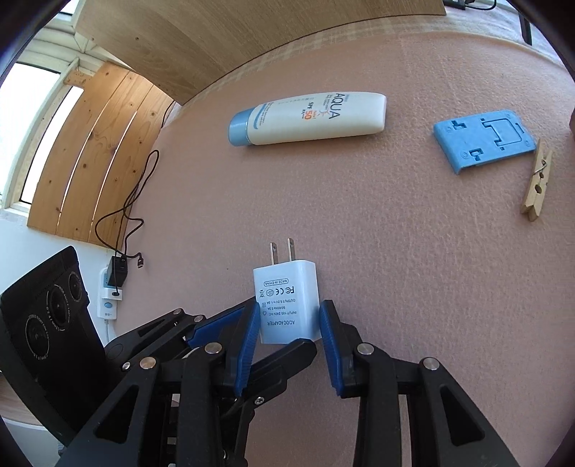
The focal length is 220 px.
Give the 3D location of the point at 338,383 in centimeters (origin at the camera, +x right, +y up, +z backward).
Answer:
(1.7, -4.6, -6.5)

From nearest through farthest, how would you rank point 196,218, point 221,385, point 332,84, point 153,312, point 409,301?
point 221,385 < point 409,301 < point 332,84 < point 196,218 < point 153,312

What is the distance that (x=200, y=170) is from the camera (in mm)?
254

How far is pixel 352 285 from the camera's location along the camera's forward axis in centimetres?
12.6

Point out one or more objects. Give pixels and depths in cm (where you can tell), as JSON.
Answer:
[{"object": "sunscreen tube", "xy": [308, 119], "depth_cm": 13.8}, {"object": "blue plastic stand", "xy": [481, 140]}, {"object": "pink felt mat", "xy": [395, 252], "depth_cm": 11.5}, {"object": "power adapter", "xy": [287, 302], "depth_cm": 11.6}]

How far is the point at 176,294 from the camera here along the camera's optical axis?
0.769 feet

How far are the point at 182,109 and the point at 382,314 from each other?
54.1cm

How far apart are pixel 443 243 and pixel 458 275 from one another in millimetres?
20

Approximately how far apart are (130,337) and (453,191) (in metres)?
0.23

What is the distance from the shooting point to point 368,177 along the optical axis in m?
0.13

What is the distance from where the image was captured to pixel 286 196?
0.17 m

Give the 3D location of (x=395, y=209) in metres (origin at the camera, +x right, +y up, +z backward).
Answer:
(0.063, 0.023, -0.119)

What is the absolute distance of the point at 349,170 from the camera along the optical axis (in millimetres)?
140

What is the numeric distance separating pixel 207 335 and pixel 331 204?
0.12 m

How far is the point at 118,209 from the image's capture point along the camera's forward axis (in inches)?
15.61

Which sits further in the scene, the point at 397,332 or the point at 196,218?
the point at 196,218

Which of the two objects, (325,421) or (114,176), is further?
(114,176)

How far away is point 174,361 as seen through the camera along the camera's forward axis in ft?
0.24
